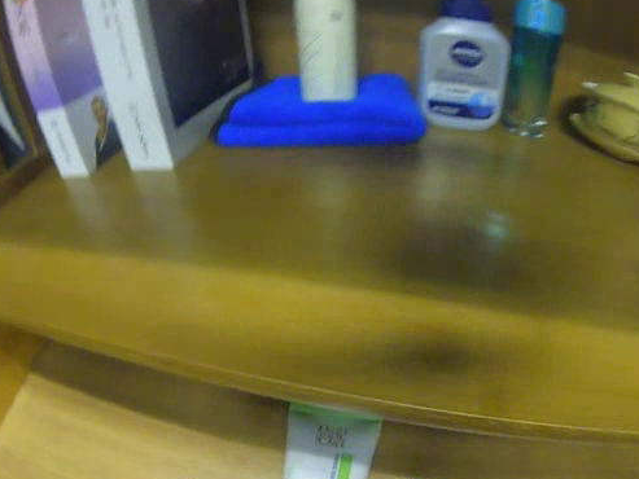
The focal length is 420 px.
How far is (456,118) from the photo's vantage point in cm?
29.6

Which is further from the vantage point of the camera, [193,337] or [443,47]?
[443,47]

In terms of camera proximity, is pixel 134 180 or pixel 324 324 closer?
pixel 324 324

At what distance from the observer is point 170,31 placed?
0.751 feet

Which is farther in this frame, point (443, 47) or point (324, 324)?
point (443, 47)

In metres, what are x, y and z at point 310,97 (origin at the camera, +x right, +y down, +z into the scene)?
(-0.006, -0.127, 0.312)

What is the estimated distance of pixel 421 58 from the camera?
11.00 inches

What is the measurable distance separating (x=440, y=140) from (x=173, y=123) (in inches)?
7.10

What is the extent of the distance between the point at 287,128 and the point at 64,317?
192 millimetres

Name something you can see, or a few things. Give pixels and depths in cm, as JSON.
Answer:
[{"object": "open drawer", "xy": [82, 456], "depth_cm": 20.2}, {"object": "counter", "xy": [379, 234], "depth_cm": 19.9}]

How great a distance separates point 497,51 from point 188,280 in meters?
0.26

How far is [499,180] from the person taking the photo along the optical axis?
0.800 feet

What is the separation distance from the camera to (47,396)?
0.24 m

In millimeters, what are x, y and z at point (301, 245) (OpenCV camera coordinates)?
(-8, 3, 196)

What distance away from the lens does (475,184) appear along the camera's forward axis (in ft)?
0.78

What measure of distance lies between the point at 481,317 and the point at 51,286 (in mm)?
200

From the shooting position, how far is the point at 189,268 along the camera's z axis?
0.613 ft

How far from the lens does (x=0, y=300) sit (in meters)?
0.18
